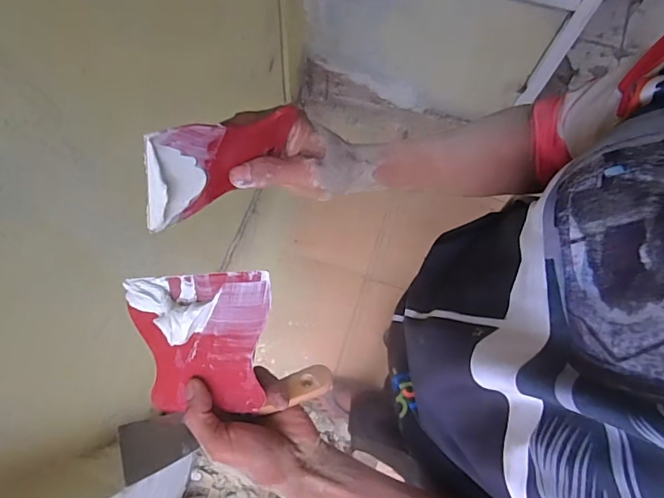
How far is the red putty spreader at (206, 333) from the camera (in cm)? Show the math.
Opposite edges: (124, 296), (271, 296)
Actual span ≈ 11.6 cm
Span in the image = 271 - 124 = 147 px
Focal length ≈ 470 px
Distance = focal length · actual span / span in the image = 470 · 11.6 / 147 = 37.1 cm
